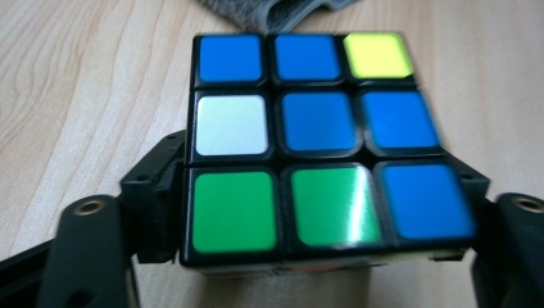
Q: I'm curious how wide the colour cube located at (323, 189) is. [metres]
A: Around 0.063m across.
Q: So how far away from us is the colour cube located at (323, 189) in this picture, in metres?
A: Depth: 0.063m.
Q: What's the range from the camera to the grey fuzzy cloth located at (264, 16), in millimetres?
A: I'd estimate 132mm.
